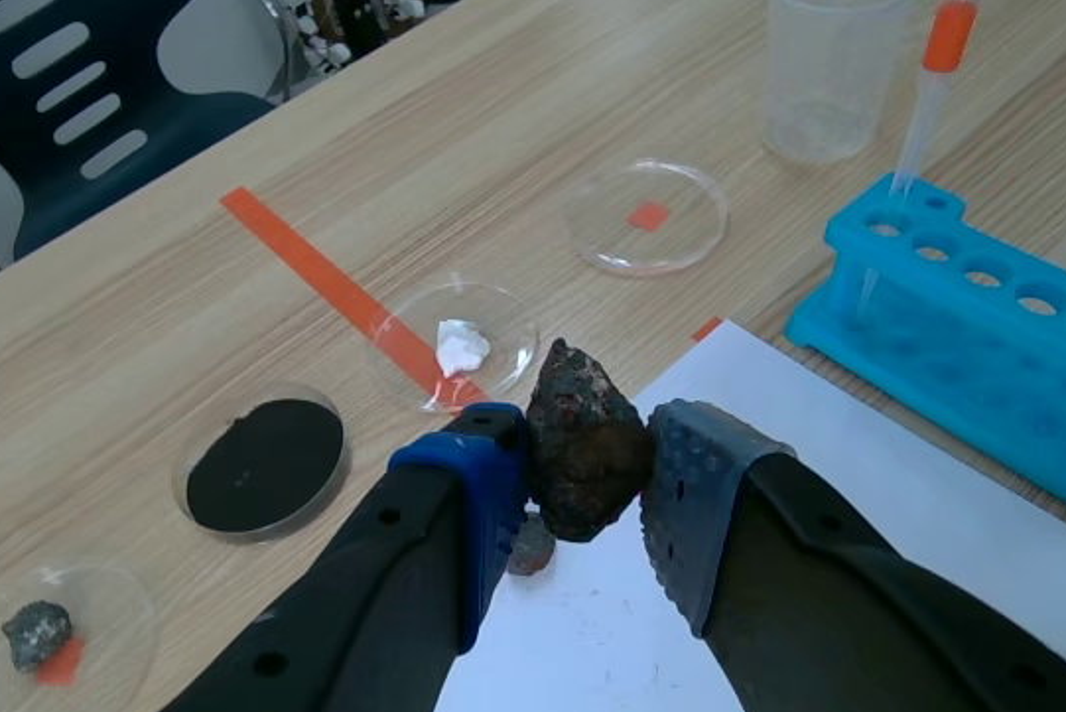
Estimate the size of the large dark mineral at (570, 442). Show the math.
Physical size ≈ 2.6 cm
Edges: (532, 395), (624, 508)
Size in the image = √((624 − 532)² + (508 − 395)²) = 146 px
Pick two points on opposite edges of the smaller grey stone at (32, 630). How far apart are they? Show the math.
Physical size ≈ 2.3 cm
Edges: (18, 614), (53, 654)
Size in the image = √((53 − 18)² + (654 − 614)²) = 53 px
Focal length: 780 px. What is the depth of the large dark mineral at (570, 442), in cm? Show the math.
Depth = focal length × physical size ÷ size in the image = 780 × 2.6 ÷ 146 = 13.9 cm
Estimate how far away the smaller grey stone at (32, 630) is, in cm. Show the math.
Depth = focal length × physical size ÷ size in the image = 780 × 2.3 ÷ 53 = 33.8 cm
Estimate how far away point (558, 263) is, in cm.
44.0
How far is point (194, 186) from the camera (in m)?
0.537
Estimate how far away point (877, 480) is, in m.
0.334
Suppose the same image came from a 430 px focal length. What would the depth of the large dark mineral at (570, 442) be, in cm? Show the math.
Depth = focal length × physical size ÷ size in the image = 430 × 2.6 ÷ 146 = 7.7 cm
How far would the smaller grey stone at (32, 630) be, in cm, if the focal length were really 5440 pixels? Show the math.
Depth = focal length × physical size ÷ size in the image = 5440 × 2.3 ÷ 53 = 236.1 cm
